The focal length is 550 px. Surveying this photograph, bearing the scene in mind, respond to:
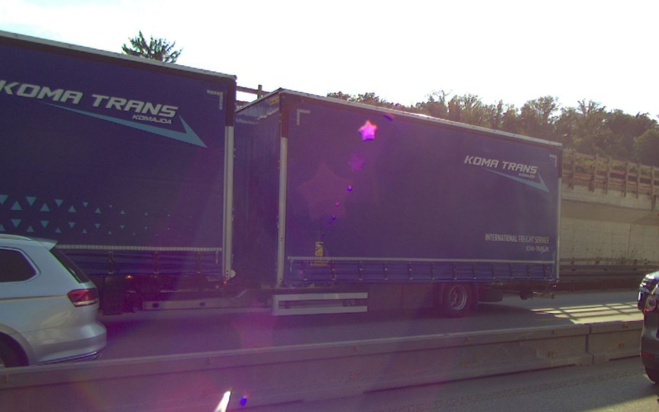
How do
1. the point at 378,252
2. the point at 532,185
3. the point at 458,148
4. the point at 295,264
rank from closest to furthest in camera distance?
the point at 295,264, the point at 378,252, the point at 458,148, the point at 532,185

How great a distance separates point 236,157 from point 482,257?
6.07 meters

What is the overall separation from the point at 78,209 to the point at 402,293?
6104 millimetres

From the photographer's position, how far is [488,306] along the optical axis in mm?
12736

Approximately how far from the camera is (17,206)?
714 cm

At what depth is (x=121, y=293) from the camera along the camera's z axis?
5.02 metres

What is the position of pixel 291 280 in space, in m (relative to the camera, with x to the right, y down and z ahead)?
(-0.66, 1.24, 9.40)

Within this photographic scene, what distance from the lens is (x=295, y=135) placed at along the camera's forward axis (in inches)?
375

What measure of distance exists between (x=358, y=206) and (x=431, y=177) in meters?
1.95

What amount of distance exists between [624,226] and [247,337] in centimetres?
2792

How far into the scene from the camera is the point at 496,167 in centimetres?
1238

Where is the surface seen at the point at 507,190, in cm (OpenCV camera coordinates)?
(404, -33, 1252)

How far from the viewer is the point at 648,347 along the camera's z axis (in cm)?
501

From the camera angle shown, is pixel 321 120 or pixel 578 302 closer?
pixel 321 120

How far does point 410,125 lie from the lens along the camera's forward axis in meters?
11.0

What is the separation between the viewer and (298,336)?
8.48 meters

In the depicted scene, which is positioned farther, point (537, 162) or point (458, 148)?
point (537, 162)

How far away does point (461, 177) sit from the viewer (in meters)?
11.7

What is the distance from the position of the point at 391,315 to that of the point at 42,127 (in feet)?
22.6

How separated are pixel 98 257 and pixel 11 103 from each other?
11.2ft

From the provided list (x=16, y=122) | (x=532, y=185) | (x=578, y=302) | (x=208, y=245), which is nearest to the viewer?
(x=16, y=122)

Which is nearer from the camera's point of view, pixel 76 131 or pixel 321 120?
pixel 76 131

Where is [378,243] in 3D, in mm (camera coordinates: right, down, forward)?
(946, 697, 10454)
